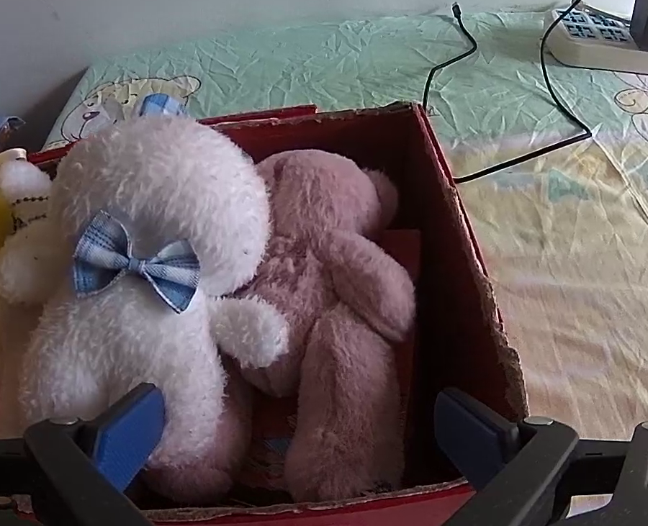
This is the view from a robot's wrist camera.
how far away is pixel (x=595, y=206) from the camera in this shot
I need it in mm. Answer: 374 mm
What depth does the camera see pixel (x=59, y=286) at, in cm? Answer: 16.0 cm
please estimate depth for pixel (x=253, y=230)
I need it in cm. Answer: 17.4 cm
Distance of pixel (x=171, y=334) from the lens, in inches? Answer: 6.0 in
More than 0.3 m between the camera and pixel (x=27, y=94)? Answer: Yes
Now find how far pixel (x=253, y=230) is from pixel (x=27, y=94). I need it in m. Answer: 0.643 m
